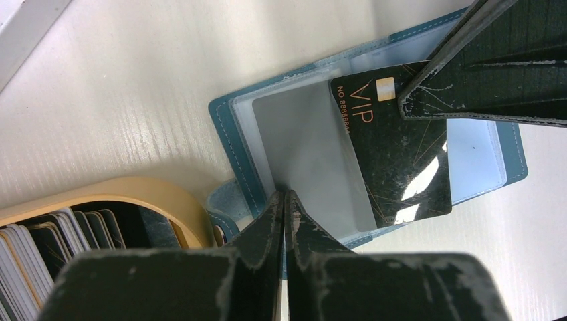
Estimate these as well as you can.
How far are you from the black VIP credit card at 400,146? Measure from the fingertips.
(A) 0.115 m
(B) 0.066 m
(C) 0.038 m
Answer: (B)
